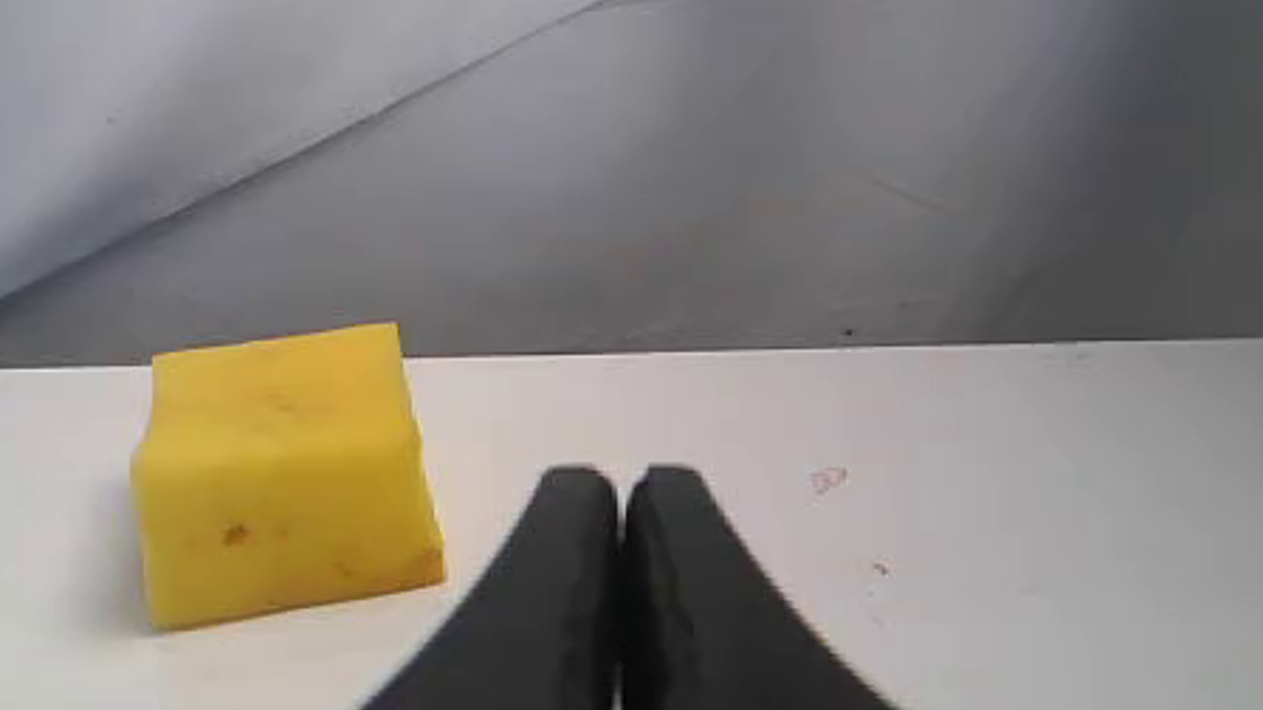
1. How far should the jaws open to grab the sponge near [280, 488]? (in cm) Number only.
9.9
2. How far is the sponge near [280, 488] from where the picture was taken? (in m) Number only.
0.503
